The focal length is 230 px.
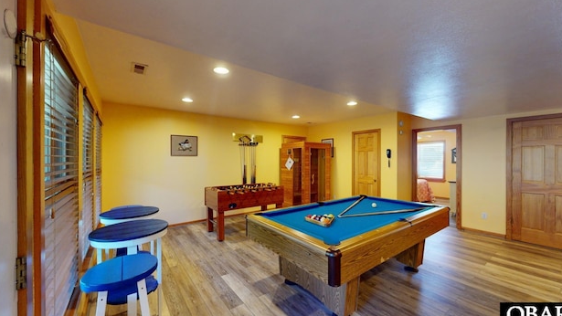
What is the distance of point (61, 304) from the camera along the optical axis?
4.81 ft

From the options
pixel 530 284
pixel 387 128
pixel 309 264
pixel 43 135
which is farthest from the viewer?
pixel 387 128

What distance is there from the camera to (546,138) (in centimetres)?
353

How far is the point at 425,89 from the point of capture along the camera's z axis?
252 cm

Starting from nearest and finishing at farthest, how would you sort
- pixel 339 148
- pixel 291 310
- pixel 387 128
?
pixel 291 310 < pixel 387 128 < pixel 339 148

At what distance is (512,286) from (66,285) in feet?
13.2

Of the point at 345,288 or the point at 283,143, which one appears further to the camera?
the point at 283,143

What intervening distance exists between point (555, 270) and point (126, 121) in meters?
6.49

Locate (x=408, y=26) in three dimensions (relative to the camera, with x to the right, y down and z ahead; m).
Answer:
(0.75, -0.77, 1.35)

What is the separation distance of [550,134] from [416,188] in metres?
2.16

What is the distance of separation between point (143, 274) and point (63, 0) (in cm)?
157

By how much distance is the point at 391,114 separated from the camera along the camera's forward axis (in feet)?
15.5

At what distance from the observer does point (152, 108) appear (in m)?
4.23

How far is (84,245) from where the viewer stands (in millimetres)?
2266

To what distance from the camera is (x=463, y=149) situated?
14.2 ft

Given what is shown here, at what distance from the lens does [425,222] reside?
7.36ft

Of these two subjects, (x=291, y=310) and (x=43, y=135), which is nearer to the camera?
(x=43, y=135)

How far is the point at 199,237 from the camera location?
12.5ft

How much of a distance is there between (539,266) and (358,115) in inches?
139

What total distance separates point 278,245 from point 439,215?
6.11ft

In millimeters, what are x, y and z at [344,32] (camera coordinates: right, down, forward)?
(393, -782, 1423)

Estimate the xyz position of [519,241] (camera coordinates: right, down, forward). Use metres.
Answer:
(3.90, 1.37, 3.71)

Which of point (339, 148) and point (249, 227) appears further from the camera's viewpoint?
point (339, 148)
